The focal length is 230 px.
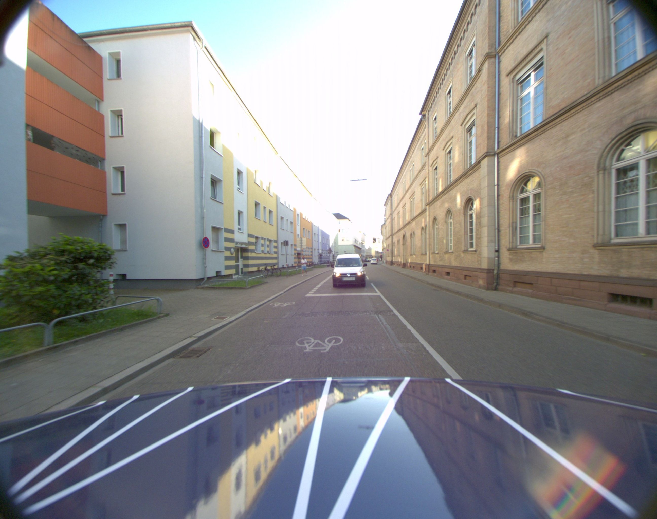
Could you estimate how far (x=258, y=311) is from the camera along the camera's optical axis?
26.0 ft

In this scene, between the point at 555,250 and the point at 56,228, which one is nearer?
the point at 555,250

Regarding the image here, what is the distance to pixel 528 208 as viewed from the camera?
8669 millimetres

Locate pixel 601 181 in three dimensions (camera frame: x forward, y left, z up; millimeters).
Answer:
(6168, -7252, 2154)

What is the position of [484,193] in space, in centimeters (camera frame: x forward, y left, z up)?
(1019, -684, 300)

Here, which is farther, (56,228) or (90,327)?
(56,228)

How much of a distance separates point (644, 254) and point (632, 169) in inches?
91.8

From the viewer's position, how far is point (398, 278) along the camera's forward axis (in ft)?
60.9

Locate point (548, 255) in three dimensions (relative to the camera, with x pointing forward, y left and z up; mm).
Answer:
(7670, -7281, 221)

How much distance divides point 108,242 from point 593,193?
61.4 feet

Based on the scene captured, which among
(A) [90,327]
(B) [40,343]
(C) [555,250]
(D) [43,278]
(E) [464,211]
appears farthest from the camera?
(E) [464,211]

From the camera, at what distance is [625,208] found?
5976mm

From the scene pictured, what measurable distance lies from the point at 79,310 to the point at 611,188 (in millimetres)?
13058

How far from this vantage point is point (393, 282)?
15.2m

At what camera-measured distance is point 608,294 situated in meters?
5.97

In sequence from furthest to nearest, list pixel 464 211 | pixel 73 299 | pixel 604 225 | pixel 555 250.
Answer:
pixel 464 211
pixel 555 250
pixel 604 225
pixel 73 299

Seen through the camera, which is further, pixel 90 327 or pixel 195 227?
pixel 195 227

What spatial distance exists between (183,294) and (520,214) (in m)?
14.5

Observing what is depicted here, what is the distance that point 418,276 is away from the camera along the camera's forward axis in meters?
18.4

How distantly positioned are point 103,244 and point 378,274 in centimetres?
1944

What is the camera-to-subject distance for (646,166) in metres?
5.47

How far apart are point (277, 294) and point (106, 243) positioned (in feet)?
28.9

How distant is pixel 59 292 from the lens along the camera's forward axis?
5.01 m
